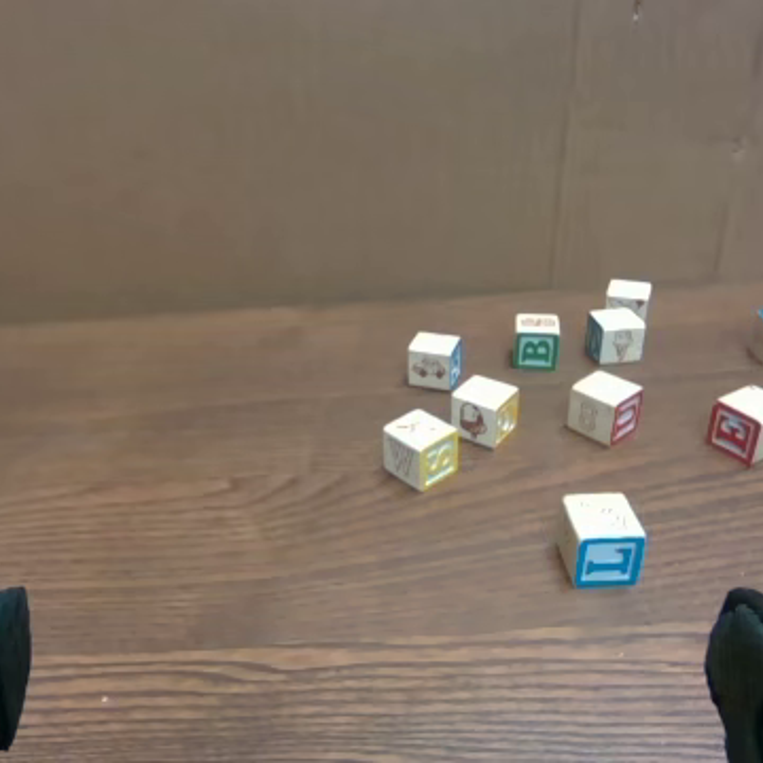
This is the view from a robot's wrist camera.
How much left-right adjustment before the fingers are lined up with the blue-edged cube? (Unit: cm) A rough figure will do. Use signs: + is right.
12
